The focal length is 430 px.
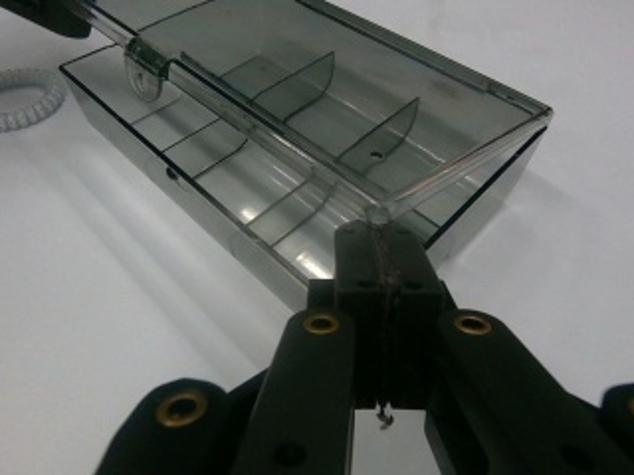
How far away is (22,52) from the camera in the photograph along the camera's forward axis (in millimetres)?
288

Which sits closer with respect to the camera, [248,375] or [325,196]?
[248,375]

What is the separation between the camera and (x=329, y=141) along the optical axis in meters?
0.230

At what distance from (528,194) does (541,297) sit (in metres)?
0.058

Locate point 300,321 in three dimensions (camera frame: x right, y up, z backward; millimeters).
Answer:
(-3, -14, -73)

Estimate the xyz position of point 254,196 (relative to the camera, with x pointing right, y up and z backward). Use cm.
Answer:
(-3.0, 2.0, -20.8)

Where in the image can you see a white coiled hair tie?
(14, 97)

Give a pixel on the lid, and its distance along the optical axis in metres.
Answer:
(325, 60), 0.235 metres

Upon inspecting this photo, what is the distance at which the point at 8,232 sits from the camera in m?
0.200

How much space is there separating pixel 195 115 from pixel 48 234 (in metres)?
0.097

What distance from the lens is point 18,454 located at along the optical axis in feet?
0.477

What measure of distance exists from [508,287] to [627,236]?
0.225 ft

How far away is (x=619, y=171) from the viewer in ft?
0.719

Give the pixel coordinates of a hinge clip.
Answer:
(141,68)

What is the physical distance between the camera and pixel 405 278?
0.263 feet

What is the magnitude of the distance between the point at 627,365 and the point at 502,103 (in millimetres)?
115

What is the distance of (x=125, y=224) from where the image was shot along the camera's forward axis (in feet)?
0.663

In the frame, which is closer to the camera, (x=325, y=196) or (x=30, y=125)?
(x=325, y=196)

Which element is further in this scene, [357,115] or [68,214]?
[357,115]

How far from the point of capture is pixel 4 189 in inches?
8.53
